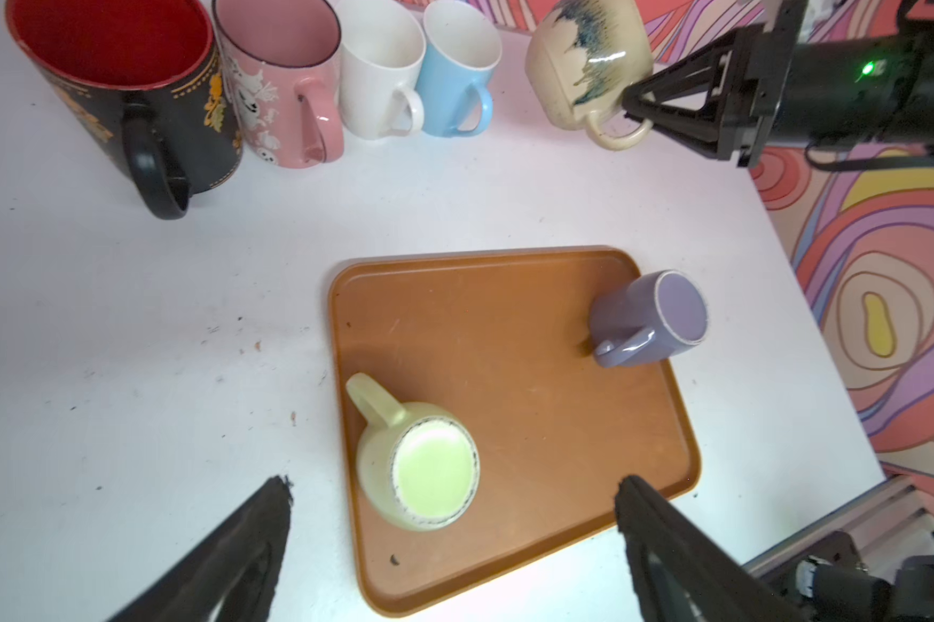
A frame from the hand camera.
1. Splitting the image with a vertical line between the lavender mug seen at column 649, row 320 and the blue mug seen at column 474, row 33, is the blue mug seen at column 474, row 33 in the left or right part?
left
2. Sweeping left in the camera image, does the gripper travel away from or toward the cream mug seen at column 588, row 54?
away from
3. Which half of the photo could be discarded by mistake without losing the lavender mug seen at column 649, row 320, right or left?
left
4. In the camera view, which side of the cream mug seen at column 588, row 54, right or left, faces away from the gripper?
right
